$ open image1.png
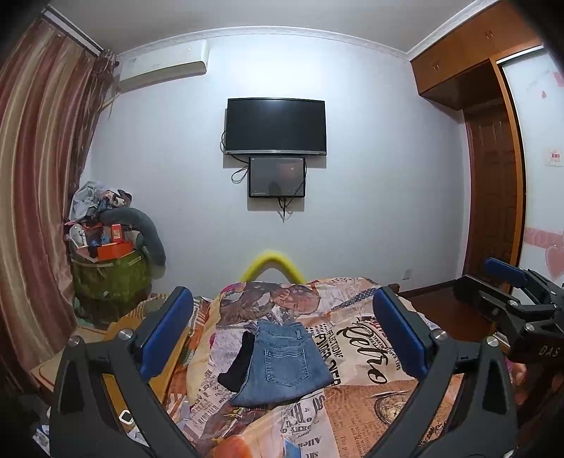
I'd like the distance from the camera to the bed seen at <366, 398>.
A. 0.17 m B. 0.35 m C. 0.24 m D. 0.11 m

B. 0.35 m

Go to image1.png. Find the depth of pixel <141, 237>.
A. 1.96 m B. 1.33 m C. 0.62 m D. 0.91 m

B. 1.33 m

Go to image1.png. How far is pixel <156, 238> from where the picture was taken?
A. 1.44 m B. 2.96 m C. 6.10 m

A. 1.44 m

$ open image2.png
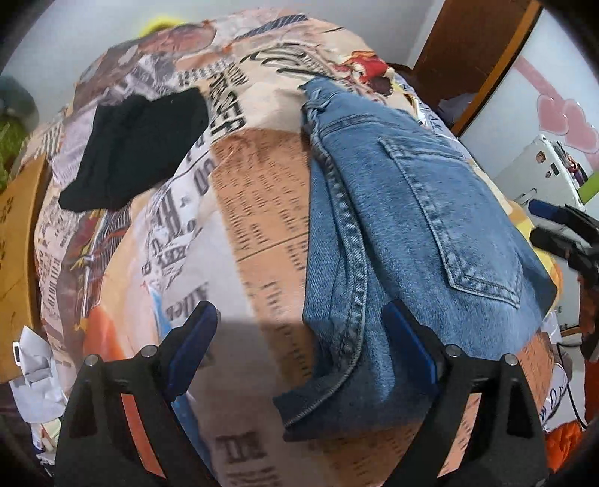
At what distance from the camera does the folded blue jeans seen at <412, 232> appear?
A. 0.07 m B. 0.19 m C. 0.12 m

C. 0.12 m

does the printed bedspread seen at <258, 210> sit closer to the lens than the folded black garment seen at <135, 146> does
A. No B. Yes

B. Yes

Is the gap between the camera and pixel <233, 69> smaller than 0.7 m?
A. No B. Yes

B. Yes

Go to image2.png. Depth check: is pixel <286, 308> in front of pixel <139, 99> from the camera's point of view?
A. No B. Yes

B. Yes

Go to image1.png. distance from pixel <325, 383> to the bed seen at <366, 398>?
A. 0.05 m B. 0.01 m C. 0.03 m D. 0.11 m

D. 0.11 m

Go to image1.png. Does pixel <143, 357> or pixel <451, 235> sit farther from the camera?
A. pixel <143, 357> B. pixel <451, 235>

B. pixel <451, 235>

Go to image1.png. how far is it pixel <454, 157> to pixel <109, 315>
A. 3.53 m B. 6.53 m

A. 3.53 m

